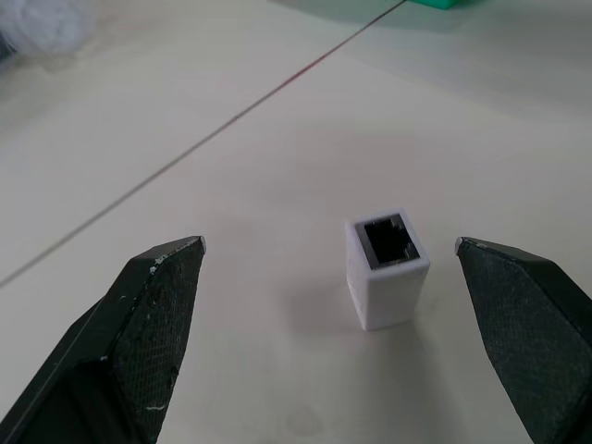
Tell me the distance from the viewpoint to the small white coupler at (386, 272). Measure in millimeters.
100 millimeters
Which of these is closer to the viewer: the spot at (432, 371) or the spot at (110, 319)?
the spot at (110, 319)
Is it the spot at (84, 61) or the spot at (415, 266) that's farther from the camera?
the spot at (84, 61)
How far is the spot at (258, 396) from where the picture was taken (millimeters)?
114 millimeters
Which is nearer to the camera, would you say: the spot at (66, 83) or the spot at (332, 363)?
the spot at (332, 363)
